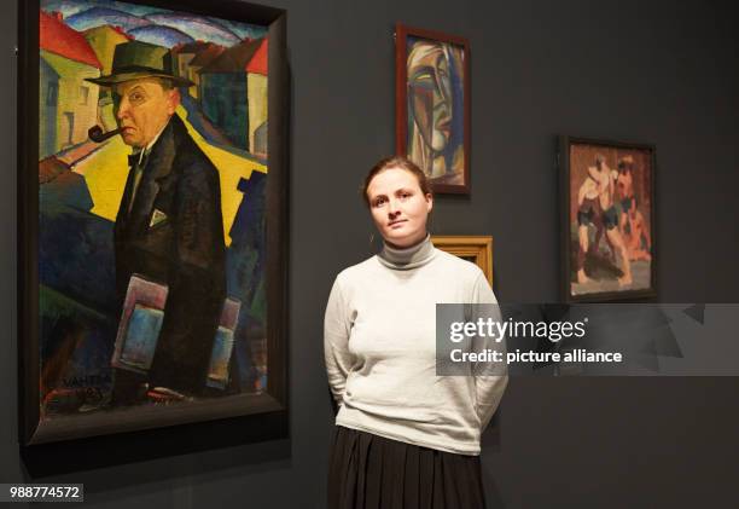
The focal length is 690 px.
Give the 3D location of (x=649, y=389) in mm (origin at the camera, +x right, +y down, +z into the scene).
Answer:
(1126, 545, 2779)

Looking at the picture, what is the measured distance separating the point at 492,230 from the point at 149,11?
125 centimetres

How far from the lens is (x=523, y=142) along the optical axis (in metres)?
2.41

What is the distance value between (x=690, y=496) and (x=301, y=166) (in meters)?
2.19

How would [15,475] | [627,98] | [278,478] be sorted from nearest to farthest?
1. [15,475]
2. [278,478]
3. [627,98]

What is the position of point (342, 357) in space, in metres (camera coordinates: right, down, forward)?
(-0.07, 0.28, 1.88)

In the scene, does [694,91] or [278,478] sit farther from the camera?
[694,91]

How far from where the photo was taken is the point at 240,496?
1850 millimetres

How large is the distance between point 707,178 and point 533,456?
146 cm

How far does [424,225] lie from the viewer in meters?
1.81

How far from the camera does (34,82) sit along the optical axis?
1.54m

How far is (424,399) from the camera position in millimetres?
1754

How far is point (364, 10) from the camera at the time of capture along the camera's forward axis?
2.06m

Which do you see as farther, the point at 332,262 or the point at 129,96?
the point at 332,262

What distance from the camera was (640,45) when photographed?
276 centimetres

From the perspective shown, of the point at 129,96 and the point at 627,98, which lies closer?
the point at 129,96

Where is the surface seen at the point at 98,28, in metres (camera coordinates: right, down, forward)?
(-0.64, -0.53, 1.63)

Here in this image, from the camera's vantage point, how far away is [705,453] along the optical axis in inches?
116

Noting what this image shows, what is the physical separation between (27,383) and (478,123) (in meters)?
1.54

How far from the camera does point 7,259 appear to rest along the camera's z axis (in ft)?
5.12

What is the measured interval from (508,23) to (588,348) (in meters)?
1.23

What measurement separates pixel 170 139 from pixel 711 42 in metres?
2.45

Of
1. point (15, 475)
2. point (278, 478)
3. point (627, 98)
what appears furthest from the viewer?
point (627, 98)
